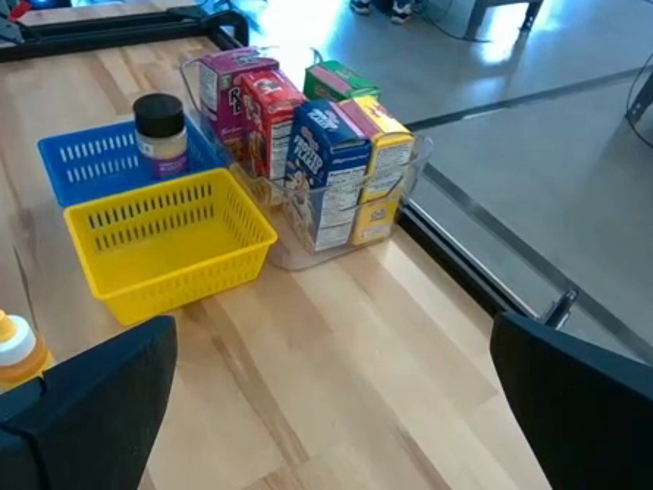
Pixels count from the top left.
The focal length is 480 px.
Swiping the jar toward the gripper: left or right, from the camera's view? right
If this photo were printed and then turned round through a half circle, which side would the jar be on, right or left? right
